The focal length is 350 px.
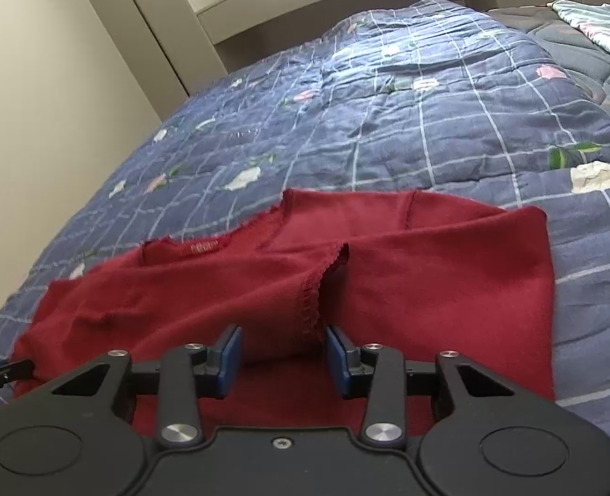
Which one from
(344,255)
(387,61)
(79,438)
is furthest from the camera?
(387,61)

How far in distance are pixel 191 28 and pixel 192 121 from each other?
3.487 feet

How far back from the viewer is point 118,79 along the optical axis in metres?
1.54

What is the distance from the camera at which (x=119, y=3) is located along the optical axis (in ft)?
4.28

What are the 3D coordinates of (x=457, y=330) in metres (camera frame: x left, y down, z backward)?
(-0.070, 0.037, -0.145)

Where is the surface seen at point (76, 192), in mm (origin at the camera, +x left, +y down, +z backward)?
(1044, -258, -1320)

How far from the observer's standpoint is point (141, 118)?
1.70 m

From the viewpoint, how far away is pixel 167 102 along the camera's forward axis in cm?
174.9

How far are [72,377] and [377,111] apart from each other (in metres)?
0.39

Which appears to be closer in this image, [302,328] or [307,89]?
[302,328]

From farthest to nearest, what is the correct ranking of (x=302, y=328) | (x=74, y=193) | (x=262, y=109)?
(x=74, y=193) > (x=262, y=109) > (x=302, y=328)

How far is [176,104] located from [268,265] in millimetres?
1873

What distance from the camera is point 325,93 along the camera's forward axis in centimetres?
50.5

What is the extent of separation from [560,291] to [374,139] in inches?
9.36

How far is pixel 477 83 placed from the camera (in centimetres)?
34.4

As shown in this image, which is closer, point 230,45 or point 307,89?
point 307,89

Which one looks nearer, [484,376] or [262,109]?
[484,376]

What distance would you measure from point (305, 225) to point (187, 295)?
10.2 cm

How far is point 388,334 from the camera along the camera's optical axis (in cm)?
15.9

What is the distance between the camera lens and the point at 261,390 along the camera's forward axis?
16.0 cm

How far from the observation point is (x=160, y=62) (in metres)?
1.57

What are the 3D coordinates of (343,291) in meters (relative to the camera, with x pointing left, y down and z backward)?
(-0.021, 0.024, -0.189)

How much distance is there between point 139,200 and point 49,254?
0.834 ft
